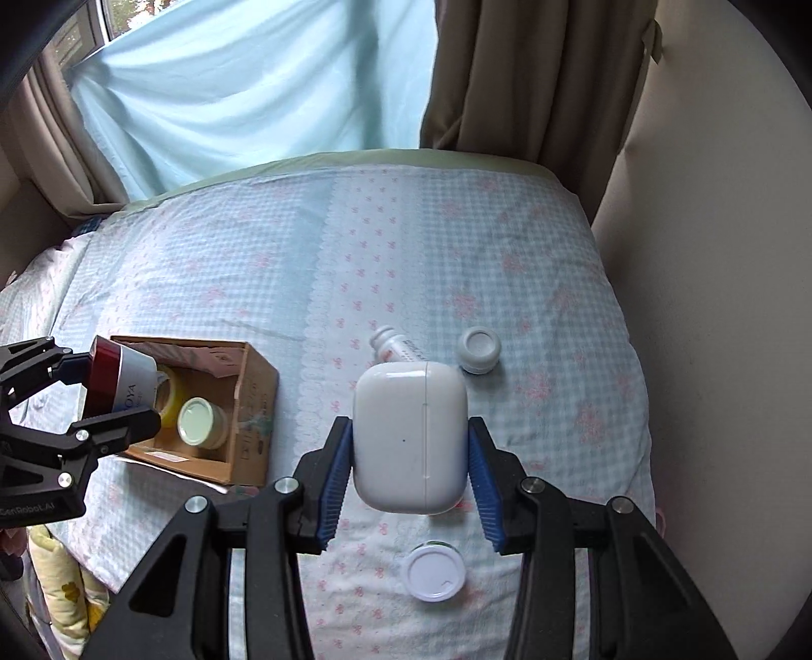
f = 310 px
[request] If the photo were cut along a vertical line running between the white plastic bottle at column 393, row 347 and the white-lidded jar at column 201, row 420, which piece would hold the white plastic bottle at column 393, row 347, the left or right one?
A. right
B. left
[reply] A.
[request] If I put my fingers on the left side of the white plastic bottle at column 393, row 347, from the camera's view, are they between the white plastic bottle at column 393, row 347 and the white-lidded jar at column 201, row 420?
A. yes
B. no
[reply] A.
